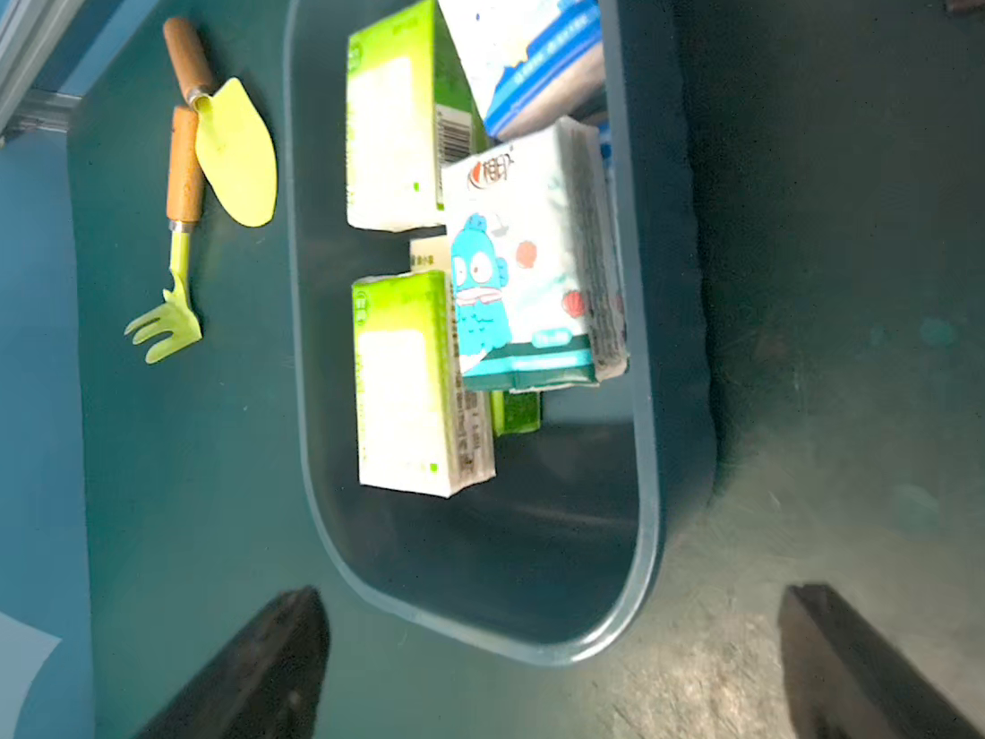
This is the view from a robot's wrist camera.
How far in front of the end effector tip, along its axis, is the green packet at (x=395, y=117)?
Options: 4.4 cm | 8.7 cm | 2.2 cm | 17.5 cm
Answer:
17.5 cm
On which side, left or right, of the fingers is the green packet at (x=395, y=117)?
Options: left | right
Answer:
left
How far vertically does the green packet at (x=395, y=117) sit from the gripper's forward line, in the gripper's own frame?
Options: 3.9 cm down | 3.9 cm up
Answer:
3.9 cm up
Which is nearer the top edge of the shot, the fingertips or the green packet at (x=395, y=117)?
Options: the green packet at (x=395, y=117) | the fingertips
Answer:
the green packet at (x=395, y=117)
